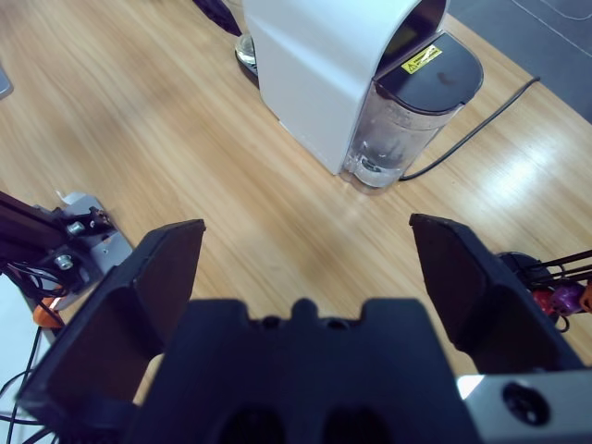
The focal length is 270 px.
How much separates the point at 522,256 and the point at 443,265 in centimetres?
36.0

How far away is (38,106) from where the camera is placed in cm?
41.0

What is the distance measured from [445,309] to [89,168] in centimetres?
46.8

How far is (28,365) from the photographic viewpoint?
0.302 m

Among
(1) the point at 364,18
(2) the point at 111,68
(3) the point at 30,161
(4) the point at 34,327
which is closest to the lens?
(1) the point at 364,18

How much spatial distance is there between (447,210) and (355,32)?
26.9 centimetres

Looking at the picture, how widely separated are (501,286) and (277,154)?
370 millimetres

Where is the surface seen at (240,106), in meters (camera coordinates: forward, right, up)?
(0.429, -0.100, 0.201)

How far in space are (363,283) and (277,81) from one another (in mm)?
284

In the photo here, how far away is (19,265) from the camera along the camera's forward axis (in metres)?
0.268

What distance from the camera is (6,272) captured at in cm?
26.1

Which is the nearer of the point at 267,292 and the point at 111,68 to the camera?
the point at 267,292

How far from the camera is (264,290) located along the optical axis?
0.345 metres

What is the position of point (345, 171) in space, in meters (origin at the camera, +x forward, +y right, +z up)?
(0.385, 0.058, 0.089)

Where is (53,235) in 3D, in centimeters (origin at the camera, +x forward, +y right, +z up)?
(29.0, -26.9, 0.0)

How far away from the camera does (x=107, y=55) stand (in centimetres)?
44.6

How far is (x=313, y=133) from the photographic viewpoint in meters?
0.367

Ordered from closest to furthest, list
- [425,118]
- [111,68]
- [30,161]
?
[425,118] < [30,161] < [111,68]

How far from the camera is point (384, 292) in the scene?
35.2 cm

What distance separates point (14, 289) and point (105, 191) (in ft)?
0.526

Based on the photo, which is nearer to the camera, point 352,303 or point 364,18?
point 364,18

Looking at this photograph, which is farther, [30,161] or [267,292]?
[30,161]

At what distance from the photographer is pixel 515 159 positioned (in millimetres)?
427
